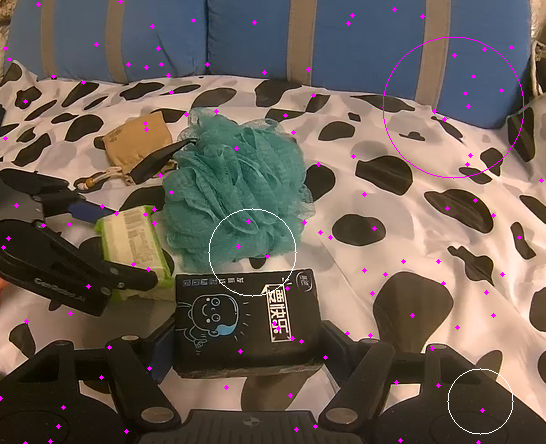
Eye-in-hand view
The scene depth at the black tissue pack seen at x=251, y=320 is 12 cm.
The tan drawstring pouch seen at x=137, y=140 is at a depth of 38 cm.
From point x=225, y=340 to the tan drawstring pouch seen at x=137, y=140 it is 35 cm.
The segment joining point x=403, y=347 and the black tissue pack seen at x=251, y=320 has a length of 15 cm.
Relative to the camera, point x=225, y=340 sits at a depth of 12 cm.
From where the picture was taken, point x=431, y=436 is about 4 cm away.
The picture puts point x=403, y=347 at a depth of 21 cm.
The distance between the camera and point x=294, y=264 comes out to 27 cm.
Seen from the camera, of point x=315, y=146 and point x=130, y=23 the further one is point x=130, y=23.
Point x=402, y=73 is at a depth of 44 cm.
